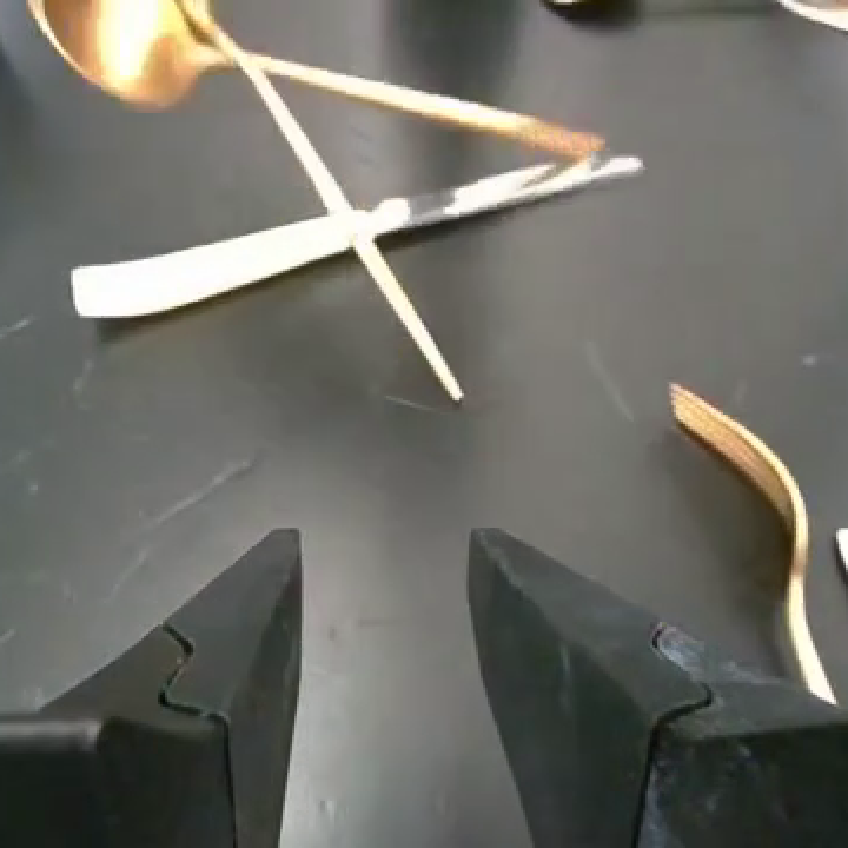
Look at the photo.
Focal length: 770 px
A lid slides in horizontally and hides the white-handled knife located at (260, 248) only after hiding the curved gold handle located at (752, 467). From which side of the image does it enter: right or left? right
If you scatter-plot the objects' pixel coordinates on matplotlib's default y-up axes without inverting them, which of the white-handled knife located at (260, 248) or the curved gold handle located at (752, 467) is plotted lower? the white-handled knife
Cropping slivers off the image's lower edge, which object is lost sooner, the curved gold handle located at (752, 467) or the white-handled knife located at (260, 248)? the curved gold handle
If the curved gold handle located at (752, 467) is struck on the side facing toward the white-handled knife located at (260, 248), which way does it get knocked from the camera's view, right or left? right
